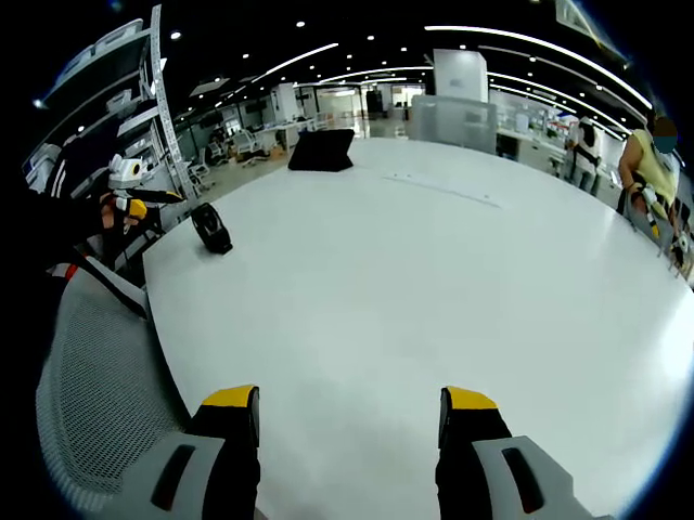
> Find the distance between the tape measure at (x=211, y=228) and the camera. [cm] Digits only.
36.0
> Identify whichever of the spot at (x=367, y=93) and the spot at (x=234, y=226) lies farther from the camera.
spot at (x=367, y=93)
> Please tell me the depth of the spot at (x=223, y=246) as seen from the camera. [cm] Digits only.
37.1
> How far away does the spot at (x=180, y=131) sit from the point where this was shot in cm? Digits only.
353.6
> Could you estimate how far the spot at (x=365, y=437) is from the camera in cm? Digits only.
14.8
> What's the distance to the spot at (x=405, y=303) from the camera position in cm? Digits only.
24.1
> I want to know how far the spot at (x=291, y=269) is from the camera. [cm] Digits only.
30.5
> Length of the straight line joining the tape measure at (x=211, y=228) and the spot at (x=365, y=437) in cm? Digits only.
40.1
